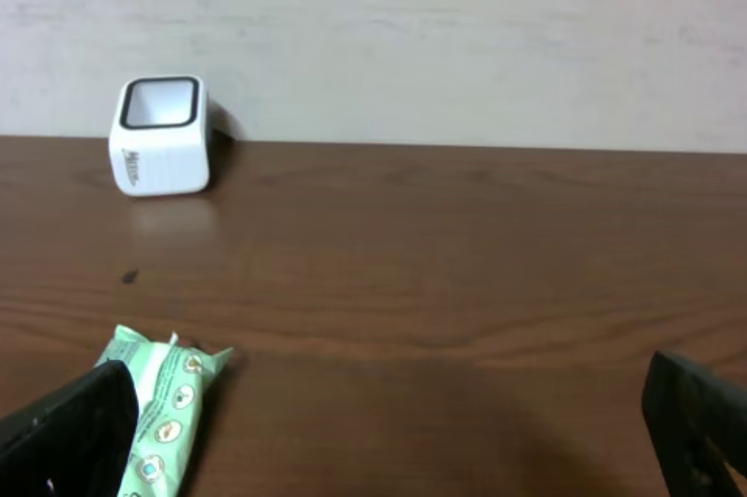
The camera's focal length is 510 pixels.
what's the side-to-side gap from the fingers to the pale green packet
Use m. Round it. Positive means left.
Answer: +0.11
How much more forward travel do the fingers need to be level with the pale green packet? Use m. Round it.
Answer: 0.13
